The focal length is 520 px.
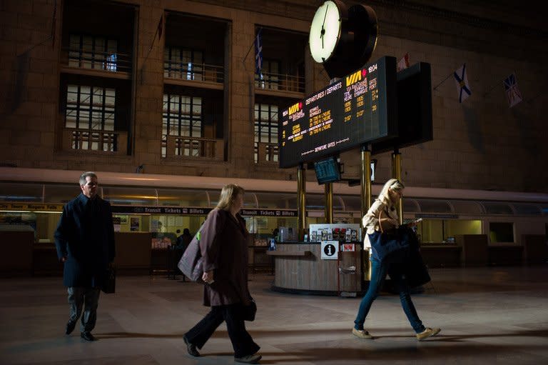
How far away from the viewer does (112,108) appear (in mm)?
25531

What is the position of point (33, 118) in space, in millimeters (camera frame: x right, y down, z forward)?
(-9784, -2609, 21328)

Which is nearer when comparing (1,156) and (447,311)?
(447,311)

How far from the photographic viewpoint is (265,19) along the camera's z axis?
1011 inches

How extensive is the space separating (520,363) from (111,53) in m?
22.6

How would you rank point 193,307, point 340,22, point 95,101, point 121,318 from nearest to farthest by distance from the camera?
1. point 121,318
2. point 193,307
3. point 340,22
4. point 95,101

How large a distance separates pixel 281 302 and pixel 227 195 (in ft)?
18.9

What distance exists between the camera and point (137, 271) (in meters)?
19.0

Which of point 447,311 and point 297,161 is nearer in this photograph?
point 447,311

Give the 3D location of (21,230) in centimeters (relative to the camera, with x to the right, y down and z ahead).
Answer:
(-850, 161, 1764)

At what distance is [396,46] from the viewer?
2838cm

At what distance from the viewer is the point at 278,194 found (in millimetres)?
22672

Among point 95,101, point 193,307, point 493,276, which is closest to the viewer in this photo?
point 193,307

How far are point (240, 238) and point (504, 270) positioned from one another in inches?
739

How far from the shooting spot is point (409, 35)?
1139 inches

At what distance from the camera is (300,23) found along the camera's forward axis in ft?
86.6

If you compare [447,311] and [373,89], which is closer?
[447,311]

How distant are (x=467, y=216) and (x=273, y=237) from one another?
10.0m

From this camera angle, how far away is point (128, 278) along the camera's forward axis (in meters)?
17.7

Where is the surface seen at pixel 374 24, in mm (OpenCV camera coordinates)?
(2482, -3877, 12906)

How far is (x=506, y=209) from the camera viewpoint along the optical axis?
2658 cm

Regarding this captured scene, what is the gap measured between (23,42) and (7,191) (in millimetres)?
6746

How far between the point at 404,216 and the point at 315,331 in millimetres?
17970
